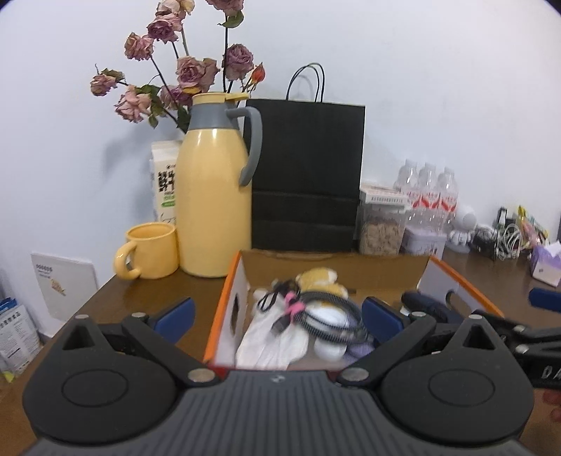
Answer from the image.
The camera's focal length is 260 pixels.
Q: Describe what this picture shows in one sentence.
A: A black gripper reaches over a wooden-looking table holding an open box of assorted items, with a jug, a mug, dried flowers, a black bag and clear bottles behind or beside it.
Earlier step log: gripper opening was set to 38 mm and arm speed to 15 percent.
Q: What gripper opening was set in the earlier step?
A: 38 mm
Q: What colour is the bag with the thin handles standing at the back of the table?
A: Black
Q: How far from the camera would you say the point at (270,344) is? Reply in plain English.
A: The point at (270,344) lies at roughly 23.6 centimetres from the camera.
